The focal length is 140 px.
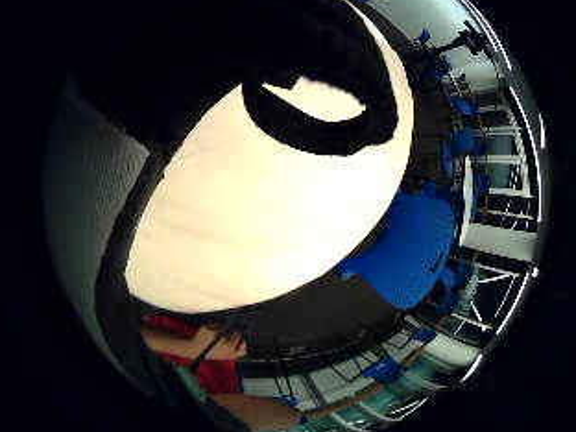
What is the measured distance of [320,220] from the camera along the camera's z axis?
0.22 m

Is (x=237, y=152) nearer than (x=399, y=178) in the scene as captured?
Yes

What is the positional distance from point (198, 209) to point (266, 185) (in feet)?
0.33

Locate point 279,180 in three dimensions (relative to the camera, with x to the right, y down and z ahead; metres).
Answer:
(-0.012, -0.050, 0.191)

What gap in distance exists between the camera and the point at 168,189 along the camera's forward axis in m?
0.15

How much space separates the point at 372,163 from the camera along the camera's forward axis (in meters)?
0.22

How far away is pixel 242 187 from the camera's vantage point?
0.18m

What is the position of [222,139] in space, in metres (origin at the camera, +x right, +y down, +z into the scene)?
(-0.088, -0.100, 0.158)

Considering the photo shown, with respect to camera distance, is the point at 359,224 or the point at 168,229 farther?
the point at 359,224

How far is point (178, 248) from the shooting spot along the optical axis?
6.68 inches

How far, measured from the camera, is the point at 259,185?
18.5 cm

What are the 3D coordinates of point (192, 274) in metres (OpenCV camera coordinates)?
(-0.149, 0.093, 0.184)

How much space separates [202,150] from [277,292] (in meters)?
0.25

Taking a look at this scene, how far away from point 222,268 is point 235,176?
13.7 centimetres

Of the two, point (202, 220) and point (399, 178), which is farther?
point (399, 178)

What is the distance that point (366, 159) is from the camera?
8.64 inches

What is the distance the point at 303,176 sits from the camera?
0.650ft

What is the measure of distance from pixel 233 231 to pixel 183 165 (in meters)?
0.11

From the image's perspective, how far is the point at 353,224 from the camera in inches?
9.43

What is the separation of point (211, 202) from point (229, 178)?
0.04 meters

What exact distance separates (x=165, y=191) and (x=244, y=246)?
13.8 cm
